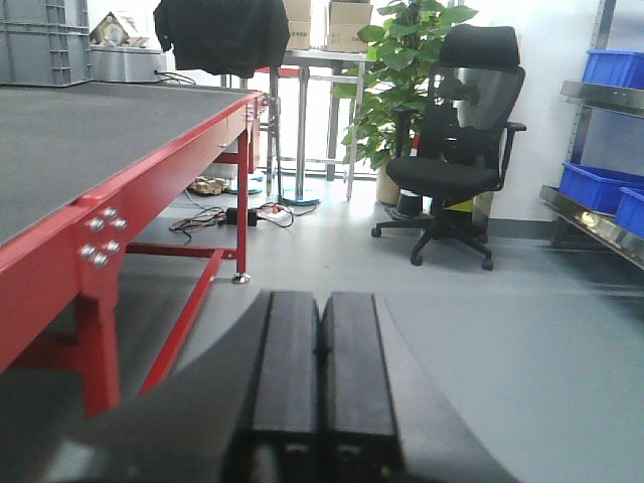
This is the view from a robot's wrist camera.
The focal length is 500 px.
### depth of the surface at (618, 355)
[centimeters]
Approximately 174.1 centimeters.

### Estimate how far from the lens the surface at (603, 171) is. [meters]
The camera is 2.440 meters from the surface at (603, 171).

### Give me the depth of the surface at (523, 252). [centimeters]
I'd estimate 264.3 centimeters.

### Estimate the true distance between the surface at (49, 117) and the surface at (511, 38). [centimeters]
The distance is about 220.7 centimeters.

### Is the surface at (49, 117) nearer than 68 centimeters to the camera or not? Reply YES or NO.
NO

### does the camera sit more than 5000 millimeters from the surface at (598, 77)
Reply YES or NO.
NO

